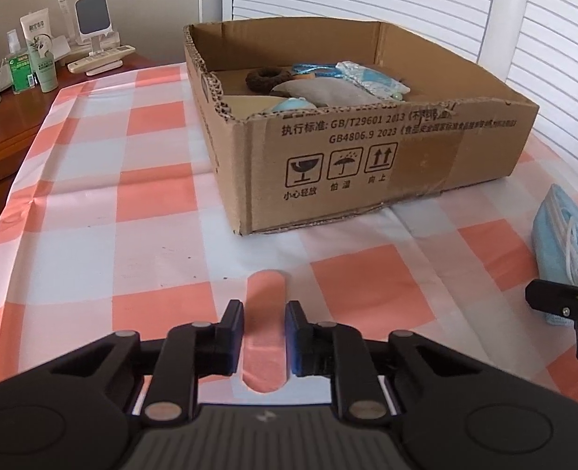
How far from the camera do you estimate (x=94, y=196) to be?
0.714 feet

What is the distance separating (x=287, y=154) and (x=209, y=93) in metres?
0.06

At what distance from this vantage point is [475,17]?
408mm

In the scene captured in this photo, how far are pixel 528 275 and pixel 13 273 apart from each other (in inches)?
13.13

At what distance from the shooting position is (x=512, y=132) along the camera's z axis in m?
0.22

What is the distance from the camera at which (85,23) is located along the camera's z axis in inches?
18.93

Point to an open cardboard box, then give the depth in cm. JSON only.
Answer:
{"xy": [363, 156], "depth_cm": 18.7}

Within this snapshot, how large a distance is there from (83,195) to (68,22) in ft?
2.09

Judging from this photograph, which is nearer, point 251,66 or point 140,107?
point 140,107

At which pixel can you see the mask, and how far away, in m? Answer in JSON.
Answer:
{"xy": [563, 235], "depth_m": 0.171}

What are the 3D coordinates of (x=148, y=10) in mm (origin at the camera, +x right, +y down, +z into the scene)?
(-370, -605, 738)

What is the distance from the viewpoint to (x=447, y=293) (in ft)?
0.61

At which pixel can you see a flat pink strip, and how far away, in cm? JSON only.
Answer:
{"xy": [266, 291], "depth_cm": 16.4}

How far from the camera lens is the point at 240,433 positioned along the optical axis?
0.179 feet

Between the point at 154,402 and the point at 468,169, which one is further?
the point at 468,169

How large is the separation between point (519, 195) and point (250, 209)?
0.23 meters

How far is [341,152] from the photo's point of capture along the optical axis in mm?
179

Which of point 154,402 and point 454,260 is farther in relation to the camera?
point 454,260

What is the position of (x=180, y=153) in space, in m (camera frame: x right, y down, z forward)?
(-0.085, -0.064, 0.260)

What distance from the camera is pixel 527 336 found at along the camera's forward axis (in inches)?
6.43
